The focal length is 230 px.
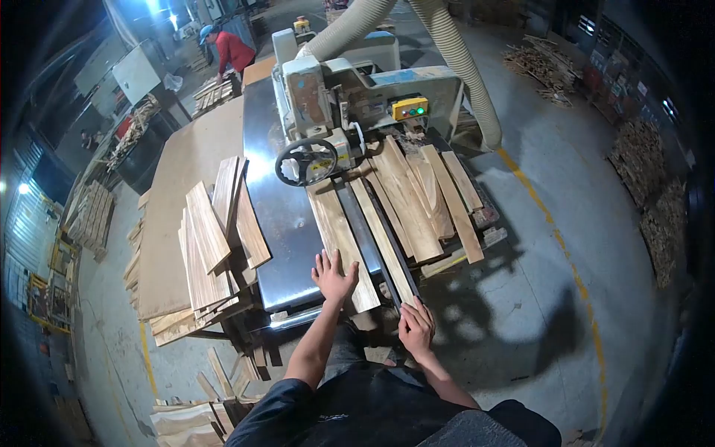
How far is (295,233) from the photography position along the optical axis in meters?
0.786

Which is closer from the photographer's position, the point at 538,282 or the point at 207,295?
the point at 207,295

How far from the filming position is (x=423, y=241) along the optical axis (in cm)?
69.2

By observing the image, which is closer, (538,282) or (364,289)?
(364,289)

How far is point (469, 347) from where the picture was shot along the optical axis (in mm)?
1258

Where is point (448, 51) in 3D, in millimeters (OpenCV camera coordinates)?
(402, -729, 699)

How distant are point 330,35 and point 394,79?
0.963ft

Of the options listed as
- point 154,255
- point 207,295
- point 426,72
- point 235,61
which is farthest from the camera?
point 235,61

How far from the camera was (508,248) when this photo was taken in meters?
1.479

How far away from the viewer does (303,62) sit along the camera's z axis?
56.2 cm

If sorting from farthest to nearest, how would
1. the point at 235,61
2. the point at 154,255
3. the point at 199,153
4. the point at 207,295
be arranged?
the point at 235,61, the point at 199,153, the point at 154,255, the point at 207,295

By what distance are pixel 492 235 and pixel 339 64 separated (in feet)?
2.701

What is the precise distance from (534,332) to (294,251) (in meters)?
1.816

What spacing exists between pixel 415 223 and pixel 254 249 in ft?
1.839

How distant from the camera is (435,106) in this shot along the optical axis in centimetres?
89.5

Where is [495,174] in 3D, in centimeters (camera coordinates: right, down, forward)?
(137.2, -47.6, 186.2)

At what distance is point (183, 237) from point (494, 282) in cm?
189.3

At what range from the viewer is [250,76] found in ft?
5.232

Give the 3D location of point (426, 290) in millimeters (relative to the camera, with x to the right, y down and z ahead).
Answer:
(494, 443, 1440)

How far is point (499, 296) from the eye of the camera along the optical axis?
135.2cm

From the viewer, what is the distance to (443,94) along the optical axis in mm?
864

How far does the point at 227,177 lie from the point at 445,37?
1.119 meters

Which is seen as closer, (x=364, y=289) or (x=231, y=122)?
(x=364, y=289)
